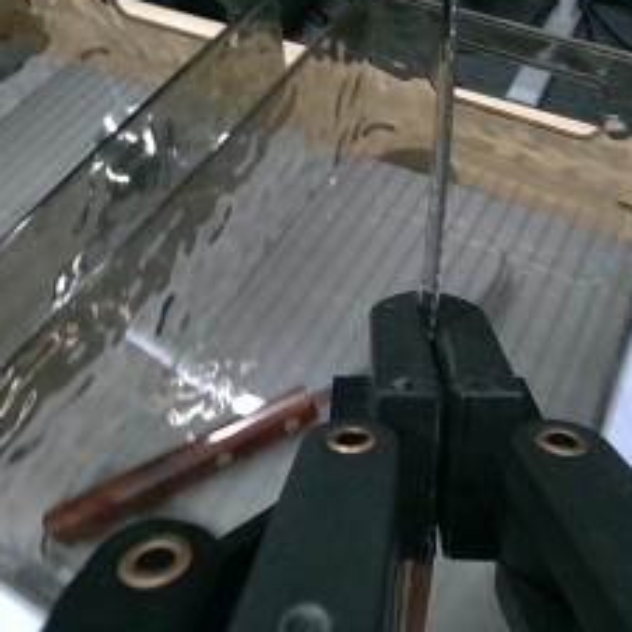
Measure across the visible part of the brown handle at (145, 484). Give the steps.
Physical size ≈ 9.9 cm
Edges: (45, 533), (315, 404)
Size in the image = √((315 - 45)² + (533 - 404)²) = 299 px
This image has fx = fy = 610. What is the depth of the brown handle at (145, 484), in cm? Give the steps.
Distance = focal length × physical size / size in the image = 610 × 9.9 / 299 = 20.2 cm
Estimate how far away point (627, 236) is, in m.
0.282
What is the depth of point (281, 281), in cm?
27.6
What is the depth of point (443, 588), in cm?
20.3
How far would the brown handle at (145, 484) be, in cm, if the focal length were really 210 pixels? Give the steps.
Distance = focal length × physical size / size in the image = 210 × 9.9 / 299 = 7.0 cm
